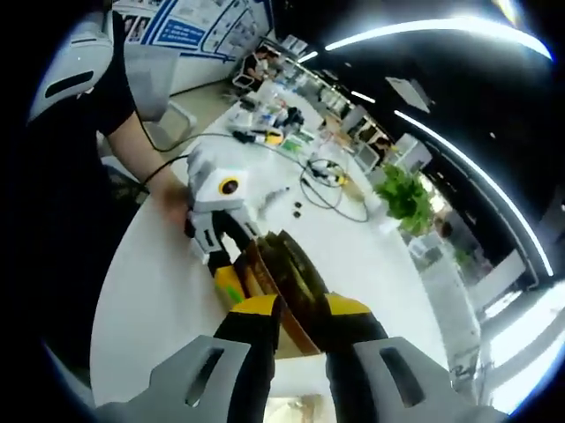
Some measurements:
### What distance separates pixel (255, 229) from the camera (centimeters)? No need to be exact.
Estimated at 26cm.

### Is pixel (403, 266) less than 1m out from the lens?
Yes

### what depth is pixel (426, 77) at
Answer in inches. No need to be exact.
Depth: 81in.

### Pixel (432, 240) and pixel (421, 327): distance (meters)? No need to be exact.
Looks like 2.25m.

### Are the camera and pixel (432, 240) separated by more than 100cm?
Yes

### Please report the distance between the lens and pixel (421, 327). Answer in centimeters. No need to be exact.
About 53cm from the camera.

